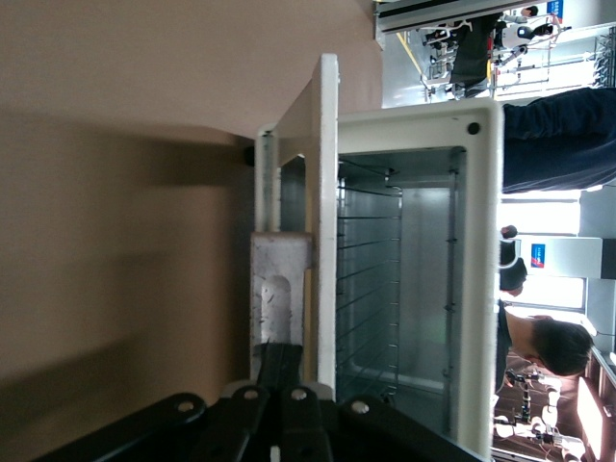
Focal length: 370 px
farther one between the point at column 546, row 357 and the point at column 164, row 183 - The point at column 546, row 357.
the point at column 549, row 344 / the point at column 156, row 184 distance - 1.429 m.
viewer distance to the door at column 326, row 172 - 0.150 m.
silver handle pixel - column 279, row 279
